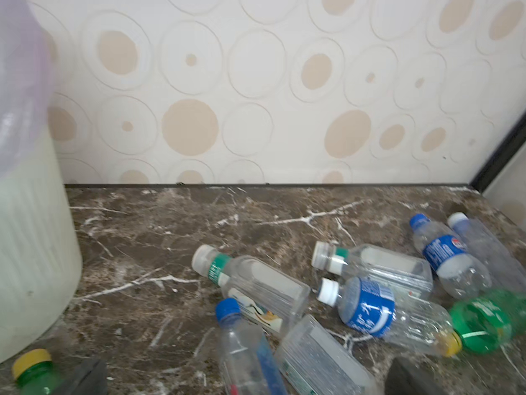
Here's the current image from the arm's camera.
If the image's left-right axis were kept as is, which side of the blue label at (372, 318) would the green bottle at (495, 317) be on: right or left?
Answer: right
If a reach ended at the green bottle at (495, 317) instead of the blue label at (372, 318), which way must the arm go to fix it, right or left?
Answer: left
